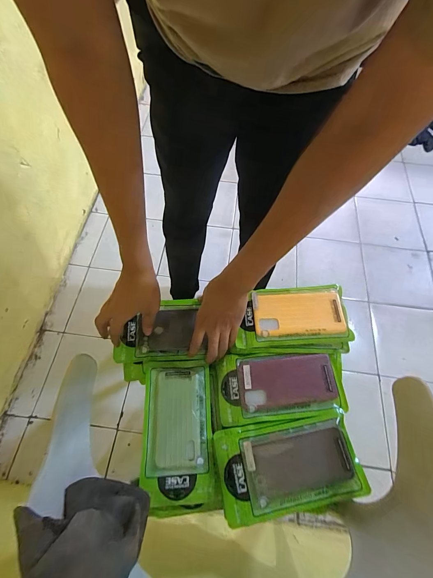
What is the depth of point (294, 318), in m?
0.497
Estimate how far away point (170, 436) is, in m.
0.453
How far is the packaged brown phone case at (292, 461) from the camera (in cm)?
41.7
